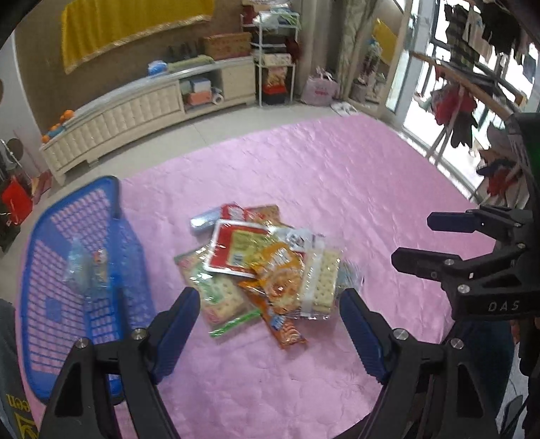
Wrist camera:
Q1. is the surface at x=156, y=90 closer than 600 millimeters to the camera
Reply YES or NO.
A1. NO

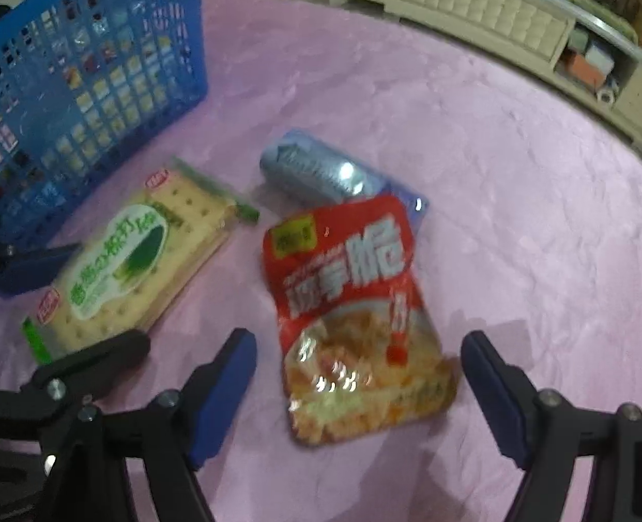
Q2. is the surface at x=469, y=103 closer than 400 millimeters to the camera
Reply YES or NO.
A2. YES

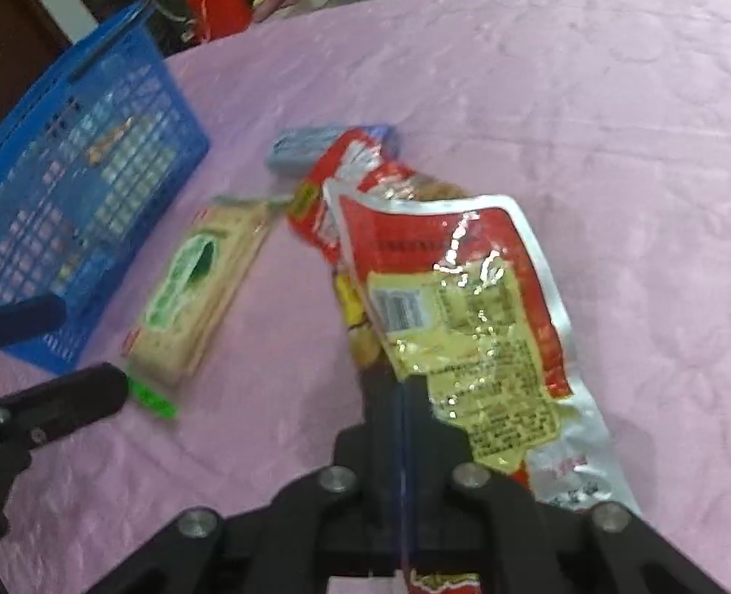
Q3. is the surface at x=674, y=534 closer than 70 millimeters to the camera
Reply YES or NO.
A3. NO

